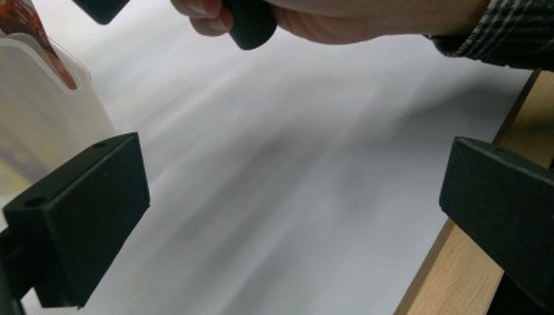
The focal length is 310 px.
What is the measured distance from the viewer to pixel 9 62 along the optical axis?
0.124 meters

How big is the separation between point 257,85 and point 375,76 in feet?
0.285

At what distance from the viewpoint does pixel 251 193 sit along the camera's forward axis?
0.578 ft

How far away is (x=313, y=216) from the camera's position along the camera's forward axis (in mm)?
166

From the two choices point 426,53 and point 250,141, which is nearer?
point 250,141

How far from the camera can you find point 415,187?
0.172m

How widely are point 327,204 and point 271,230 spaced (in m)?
0.033

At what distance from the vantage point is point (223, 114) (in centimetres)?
21.6

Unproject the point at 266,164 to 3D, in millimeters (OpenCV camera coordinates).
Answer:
(-7, 4, 188)

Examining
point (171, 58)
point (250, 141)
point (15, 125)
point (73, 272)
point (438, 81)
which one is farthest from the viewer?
point (171, 58)

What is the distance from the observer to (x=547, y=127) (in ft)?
0.661

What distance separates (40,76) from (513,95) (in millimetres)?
274

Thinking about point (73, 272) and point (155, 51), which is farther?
point (155, 51)

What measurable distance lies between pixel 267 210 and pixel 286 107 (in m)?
0.080

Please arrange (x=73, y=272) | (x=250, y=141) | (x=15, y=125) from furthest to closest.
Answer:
(x=250, y=141), (x=15, y=125), (x=73, y=272)

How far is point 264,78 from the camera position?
236 millimetres

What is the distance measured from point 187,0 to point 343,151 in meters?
0.118

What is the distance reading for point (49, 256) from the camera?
0.059 metres

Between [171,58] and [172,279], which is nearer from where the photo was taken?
[172,279]

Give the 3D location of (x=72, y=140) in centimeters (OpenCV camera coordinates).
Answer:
(-11.1, -0.9, 16.6)

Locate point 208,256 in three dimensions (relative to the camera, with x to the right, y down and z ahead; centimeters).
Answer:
(-3.4, 4.9, 15.5)

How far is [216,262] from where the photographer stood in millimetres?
153

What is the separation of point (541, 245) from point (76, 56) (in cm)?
33.0
